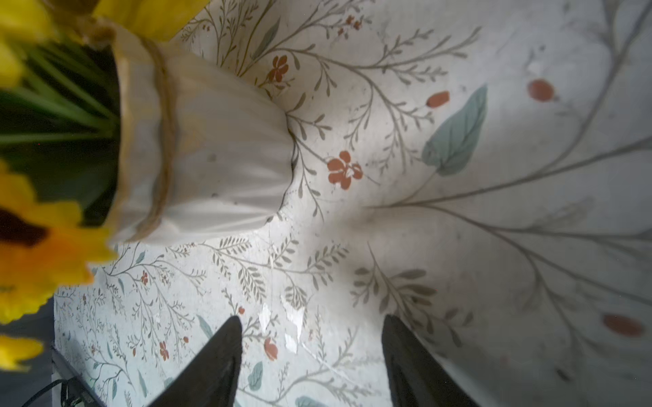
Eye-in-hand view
So how far away from us is point [247, 265] in this picture? Use m. About 0.160 m
Distance of point [236, 24] from the lens? Use m. About 0.165 m
Work out how much farther point [223, 288] lies from the camera than point [561, 110] does. Use m. About 0.100 m
Please report the distance between the lens and point [439, 271]. Use m. About 0.095 m
Guess how far point [102, 307] is from the lens. Use m. About 0.332 m
How far off is point [179, 208] from whoever took this picture? Use m. About 0.089 m
